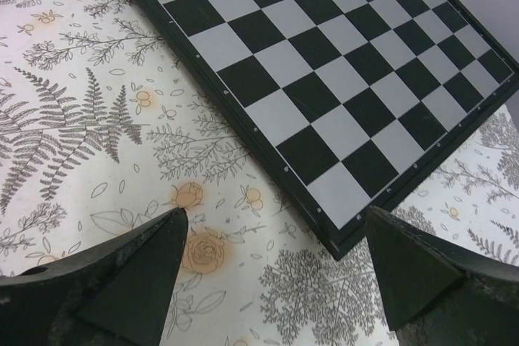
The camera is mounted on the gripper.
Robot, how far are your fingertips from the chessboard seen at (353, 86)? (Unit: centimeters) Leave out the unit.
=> 15.7
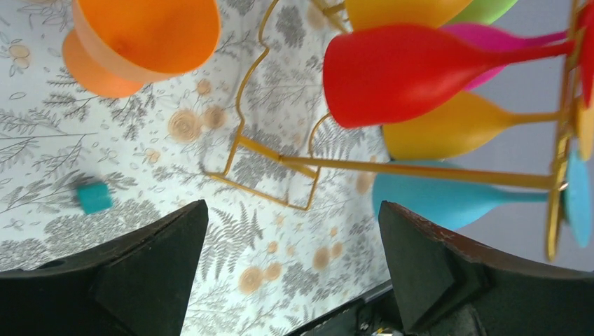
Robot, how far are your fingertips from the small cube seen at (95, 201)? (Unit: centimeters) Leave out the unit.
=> 23.8
